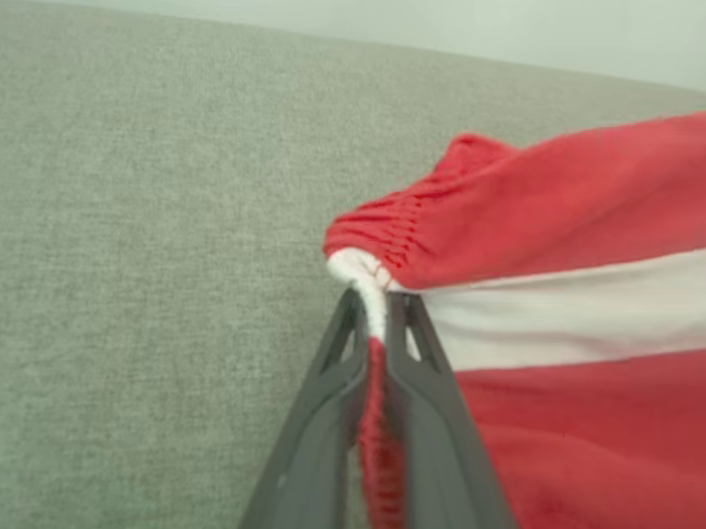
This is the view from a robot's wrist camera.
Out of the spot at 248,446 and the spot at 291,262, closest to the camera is the spot at 248,446.
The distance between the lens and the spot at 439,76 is 27.3 centimetres.
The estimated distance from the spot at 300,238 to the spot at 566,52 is 49.0 centimetres.
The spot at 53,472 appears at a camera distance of 11.1 centimetres.
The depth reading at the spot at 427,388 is 7.8 centimetres.
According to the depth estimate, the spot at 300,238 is 16.7 centimetres from the camera.
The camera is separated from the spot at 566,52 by 52.7 centimetres.
